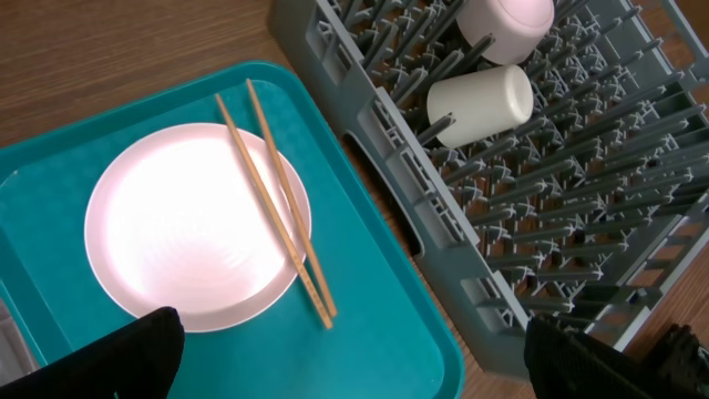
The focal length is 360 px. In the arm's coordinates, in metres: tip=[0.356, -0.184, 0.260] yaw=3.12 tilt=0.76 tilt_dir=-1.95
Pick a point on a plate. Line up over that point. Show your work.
Plate: pixel (185, 251)
Spot straight below the gripper: (267, 301)
Offset right in the image: about -0.074 m
Offset up in the image: about 0.044 m
Image right, in the arm's axes = (cos(yaw), sin(yaw)) = (cos(3.12), sin(3.12)) = (-1.000, 0.022)
Image up, in the arm's axes = (-sin(yaw), cos(yaw)) = (-0.022, -1.000)
Move = offset right * image right + offset up * image up = -0.074 * (-1.000, 0.022) + 0.044 * (-0.022, -1.000) = (0.073, -0.046) m
Target = tip + move = (0.356, -0.184) + (0.073, -0.046) = (0.429, -0.230) m
Length of the move = sqrt(0.073^2 + (-0.046)^2) = 0.086 m
Lined up before the move (within 0.02 m)? 0.086 >= 0.02, so no
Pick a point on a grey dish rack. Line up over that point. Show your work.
Grey dish rack: pixel (555, 211)
Spot straight below the gripper: (267, 301)
Offset right in the image: about 0.331 m
Offset up in the image: about 0.105 m
Image right, in the arm's axes = (cos(yaw), sin(yaw)) = (cos(3.12), sin(3.12)) = (-1.000, 0.022)
Image up, in the arm's axes = (-sin(yaw), cos(yaw)) = (-0.022, -1.000)
Move = offset right * image right + offset up * image up = 0.331 * (-1.000, 0.022) + 0.105 * (-0.022, -1.000) = (-0.333, -0.098) m
Target = tip + move = (0.356, -0.184) + (-0.333, -0.098) = (0.023, -0.282) m
Length of the move = sqrt((-0.333)^2 + (-0.098)^2) = 0.347 m
Lined up before the move (within 0.02 m)? 0.347 >= 0.02, so no
